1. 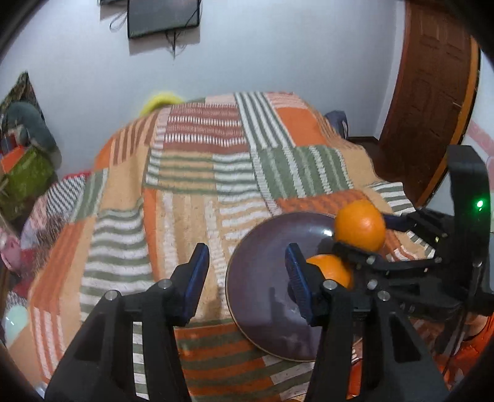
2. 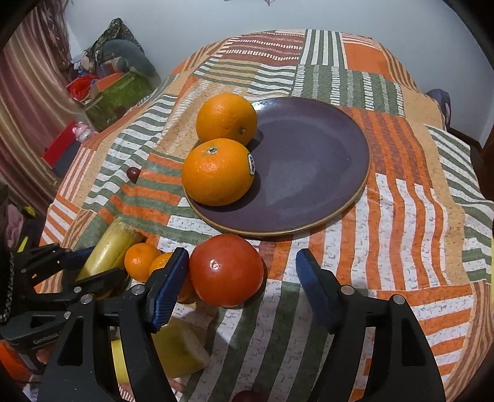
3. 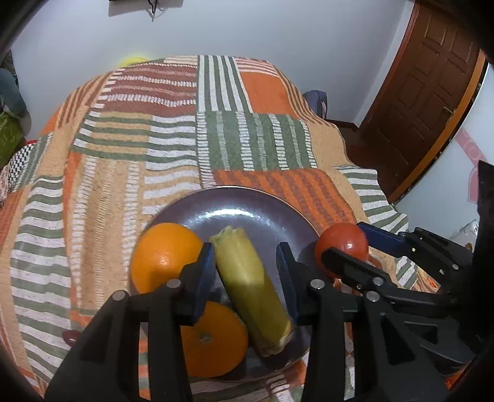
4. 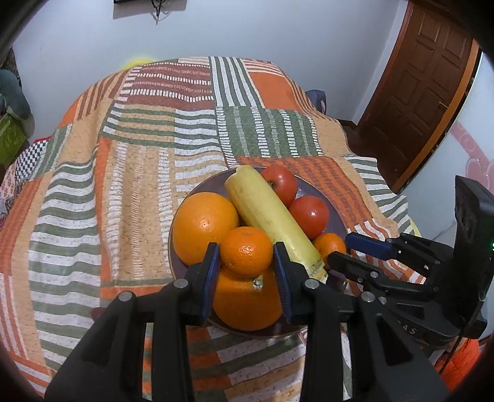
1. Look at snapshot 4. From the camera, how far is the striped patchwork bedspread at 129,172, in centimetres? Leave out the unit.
20.3
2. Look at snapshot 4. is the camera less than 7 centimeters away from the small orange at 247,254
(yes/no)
No.
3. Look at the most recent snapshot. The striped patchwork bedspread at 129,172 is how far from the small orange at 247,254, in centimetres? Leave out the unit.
18.9
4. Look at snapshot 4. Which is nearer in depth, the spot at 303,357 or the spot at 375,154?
spot at 303,357
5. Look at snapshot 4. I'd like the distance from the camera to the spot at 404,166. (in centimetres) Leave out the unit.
136.2
